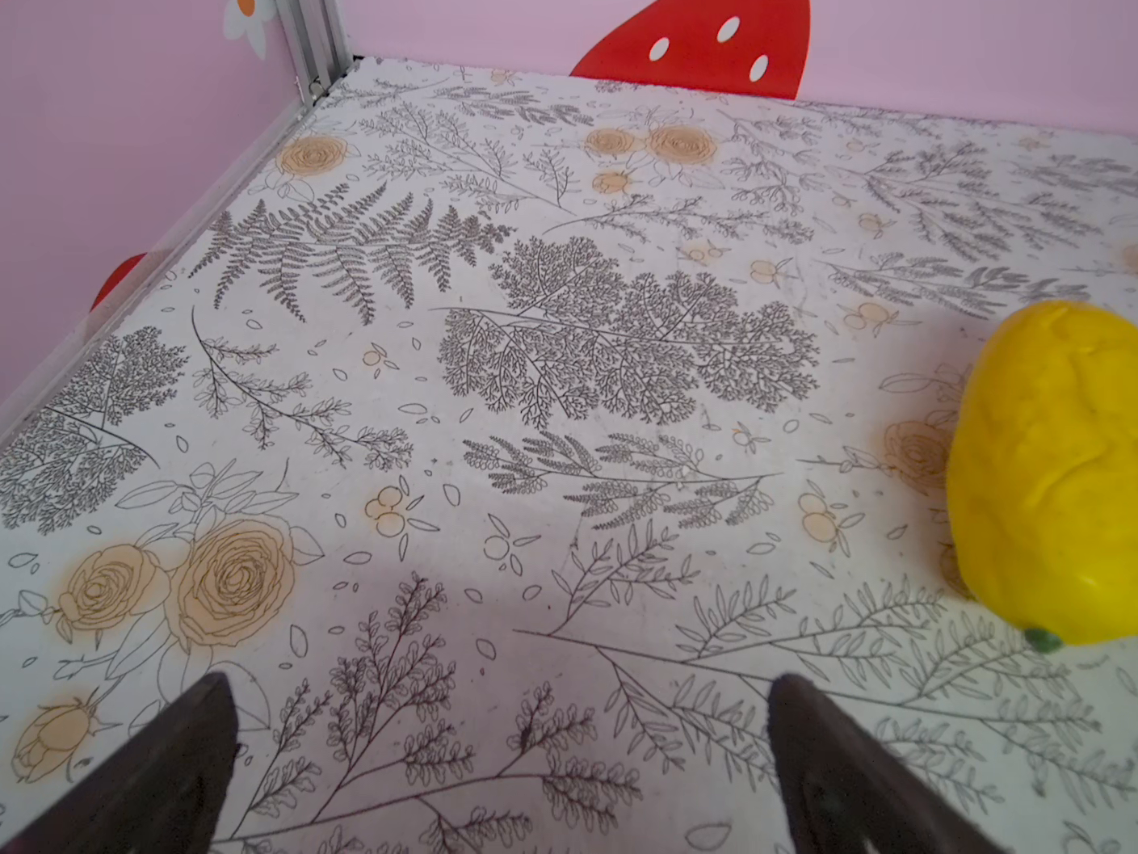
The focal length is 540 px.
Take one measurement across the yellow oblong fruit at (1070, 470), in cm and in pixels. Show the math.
Real span ~ 10.0 cm
Edge pixels: (1052, 300), (1090, 643)
Apparent span = sqrt((1090 - 1052)**2 + (643 - 300)**2) = 345 px
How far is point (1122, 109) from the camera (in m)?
0.293
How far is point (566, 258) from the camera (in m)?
0.244
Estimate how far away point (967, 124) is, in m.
0.285
